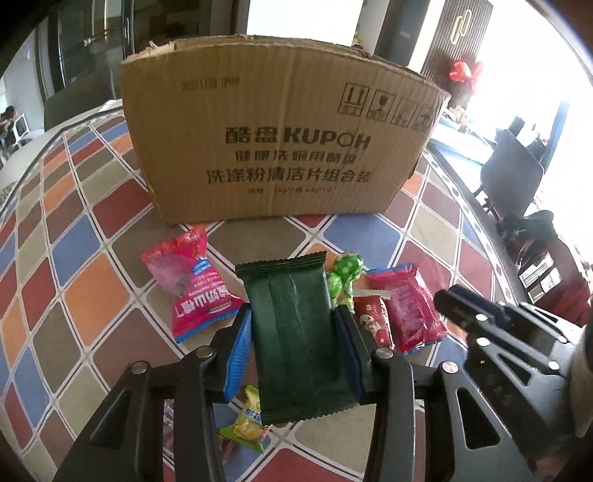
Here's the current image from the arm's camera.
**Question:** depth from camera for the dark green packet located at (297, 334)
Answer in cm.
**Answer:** 11cm

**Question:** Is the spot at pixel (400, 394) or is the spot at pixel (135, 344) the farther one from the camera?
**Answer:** The spot at pixel (135, 344)

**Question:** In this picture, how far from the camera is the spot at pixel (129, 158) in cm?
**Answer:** 24cm

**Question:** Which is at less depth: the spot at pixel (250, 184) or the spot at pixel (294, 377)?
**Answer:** The spot at pixel (294, 377)

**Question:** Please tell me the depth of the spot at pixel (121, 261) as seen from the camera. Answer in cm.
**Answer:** 16cm

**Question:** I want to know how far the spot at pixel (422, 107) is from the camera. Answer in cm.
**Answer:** 12cm

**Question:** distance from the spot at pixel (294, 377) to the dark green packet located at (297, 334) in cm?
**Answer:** 2cm

